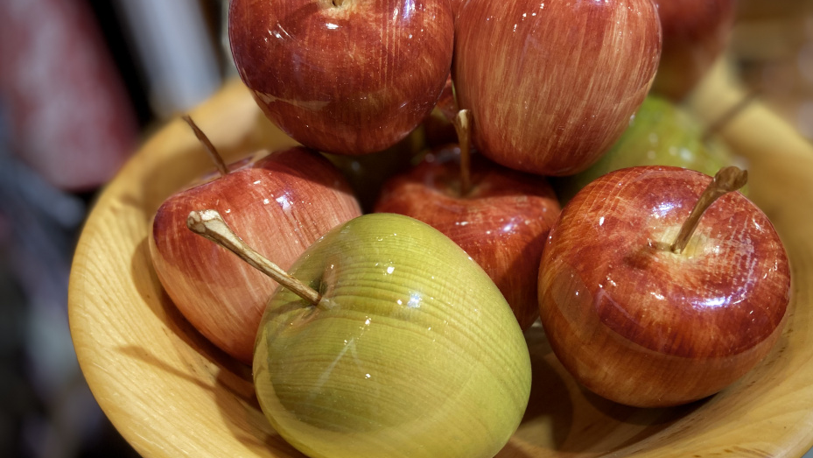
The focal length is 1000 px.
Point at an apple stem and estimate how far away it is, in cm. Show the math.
Pixel: (246, 253)
Edges: (190, 214), (319, 301)
Apparent span = sqrt((319 - 190)^2 + (301 - 214)^2) = 156 px
Physical span ≈ 4.2 cm
Distance = focal length * physical span / apparent span = 1000 * 4.2 / 156 = 26.9 cm
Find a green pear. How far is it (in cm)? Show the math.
Pixel: (393, 354)
Edges: (280, 290), (516, 426)
Apparent span = sqrt((516 - 280)^2 + (426 - 290)^2) = 272 px
Physical span ≈ 7.5 cm
Distance = focal length * physical span / apparent span = 1000 * 7.5 / 272 = 27.6 cm
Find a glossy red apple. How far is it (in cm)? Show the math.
Pixel: (661, 288)
Edges: (538, 292), (789, 283)
Apparent span = sqrt((789 - 538)^2 + (292 - 283)^2) = 251 px
Physical span ≈ 7.1 cm
Distance = focal length * physical span / apparent span = 1000 * 7.1 / 251 = 28.3 cm
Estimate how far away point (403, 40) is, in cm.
29.4
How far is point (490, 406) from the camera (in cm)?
27.8
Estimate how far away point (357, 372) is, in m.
0.27
